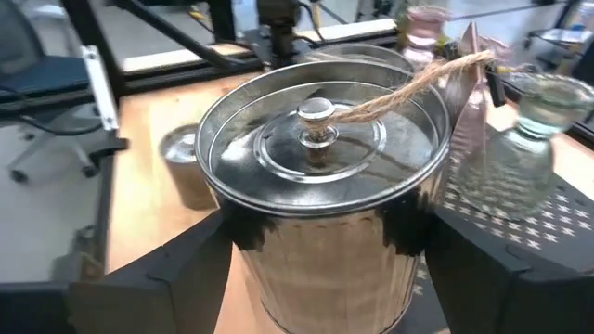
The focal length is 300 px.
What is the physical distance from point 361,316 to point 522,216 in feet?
0.635

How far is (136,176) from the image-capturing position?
17.96 inches

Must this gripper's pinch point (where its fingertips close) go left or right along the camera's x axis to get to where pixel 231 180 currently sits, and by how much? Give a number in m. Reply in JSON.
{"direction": "left", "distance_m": 0.028}

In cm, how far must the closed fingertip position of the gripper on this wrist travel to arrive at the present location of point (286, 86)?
5.2

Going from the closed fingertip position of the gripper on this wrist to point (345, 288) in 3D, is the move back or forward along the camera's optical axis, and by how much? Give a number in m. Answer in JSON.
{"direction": "back", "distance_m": 0.023}

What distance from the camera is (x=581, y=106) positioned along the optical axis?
7.01 inches

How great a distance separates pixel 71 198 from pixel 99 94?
1.294 m

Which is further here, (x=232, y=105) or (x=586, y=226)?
(x=586, y=226)

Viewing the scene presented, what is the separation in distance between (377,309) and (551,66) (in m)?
3.199

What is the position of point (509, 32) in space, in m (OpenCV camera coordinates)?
(2.151, -1.370, 2.978)

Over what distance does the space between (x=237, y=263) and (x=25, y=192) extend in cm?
180.1

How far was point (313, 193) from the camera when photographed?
0.073 meters

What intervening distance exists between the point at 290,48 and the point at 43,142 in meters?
1.933

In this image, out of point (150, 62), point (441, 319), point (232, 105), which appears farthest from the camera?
point (150, 62)

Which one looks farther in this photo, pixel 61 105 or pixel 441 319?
pixel 61 105

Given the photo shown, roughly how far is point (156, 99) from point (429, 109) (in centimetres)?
62.4

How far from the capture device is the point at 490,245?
74mm

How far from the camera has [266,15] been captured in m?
0.614

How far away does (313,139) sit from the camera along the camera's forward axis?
9.0 cm

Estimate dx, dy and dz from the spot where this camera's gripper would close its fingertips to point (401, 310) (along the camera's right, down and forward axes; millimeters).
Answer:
(29, 35, 3)

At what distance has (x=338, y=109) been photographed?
0.338ft

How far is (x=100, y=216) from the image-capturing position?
40.3 cm

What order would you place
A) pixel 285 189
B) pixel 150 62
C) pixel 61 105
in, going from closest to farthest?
1. pixel 285 189
2. pixel 61 105
3. pixel 150 62

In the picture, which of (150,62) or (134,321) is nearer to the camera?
(134,321)

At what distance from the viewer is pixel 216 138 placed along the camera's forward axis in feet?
0.320

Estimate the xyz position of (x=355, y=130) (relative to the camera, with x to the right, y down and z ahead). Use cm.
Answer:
(1.8, -1.2, 9.1)

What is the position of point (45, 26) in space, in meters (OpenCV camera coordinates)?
(-1.433, -0.821, 1.716)
